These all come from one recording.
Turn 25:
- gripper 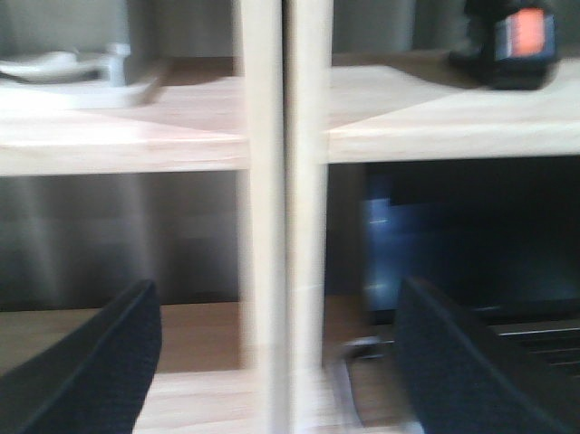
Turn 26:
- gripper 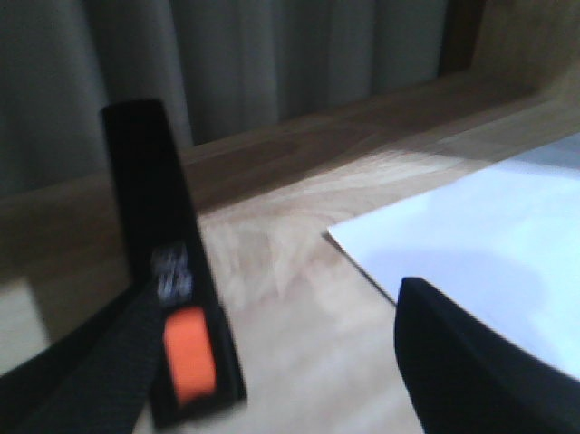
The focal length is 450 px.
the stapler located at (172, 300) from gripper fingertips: 10.0cm
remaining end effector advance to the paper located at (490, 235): 16.3cm
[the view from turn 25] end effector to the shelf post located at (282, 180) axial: 14.6cm
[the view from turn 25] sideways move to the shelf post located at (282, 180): 0.5cm to the right
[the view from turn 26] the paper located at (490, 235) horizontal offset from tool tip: 14.4cm to the right
